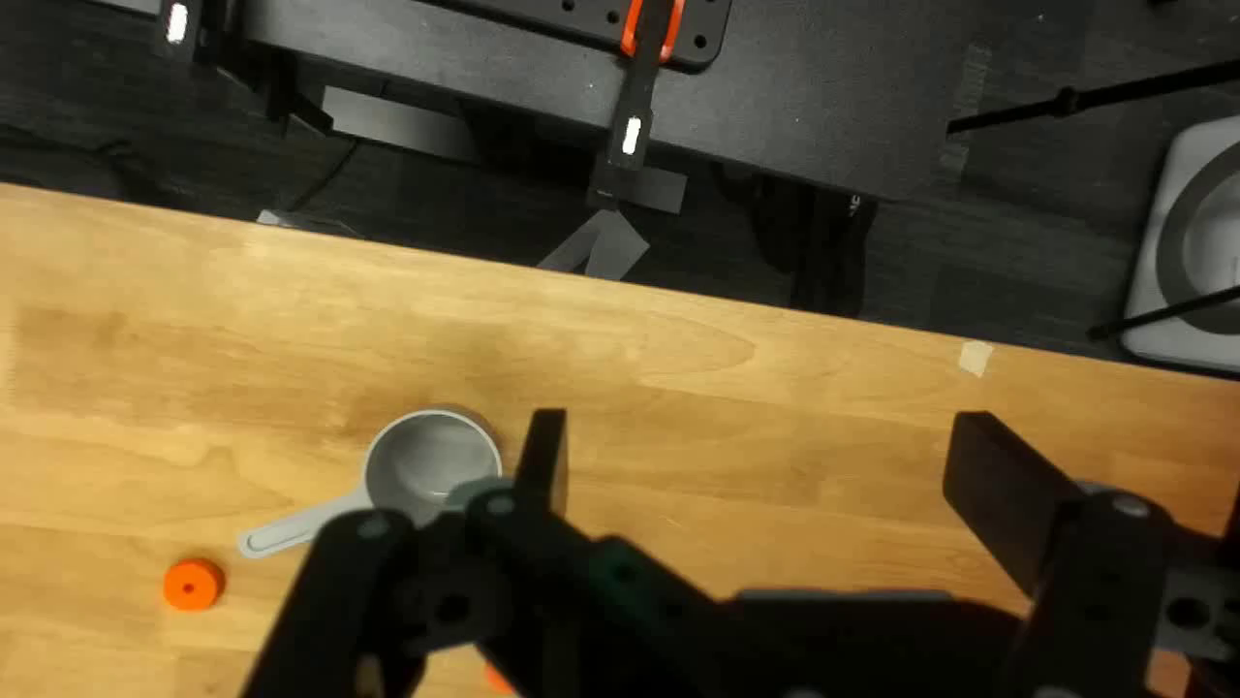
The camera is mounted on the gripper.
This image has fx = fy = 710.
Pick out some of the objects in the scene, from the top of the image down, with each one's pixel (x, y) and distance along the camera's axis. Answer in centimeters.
black metal table: [856, 96]; 41.7 cm
gray measuring cup: [412, 465]; 50.2 cm
orange round cap: [193, 585]; 49.1 cm

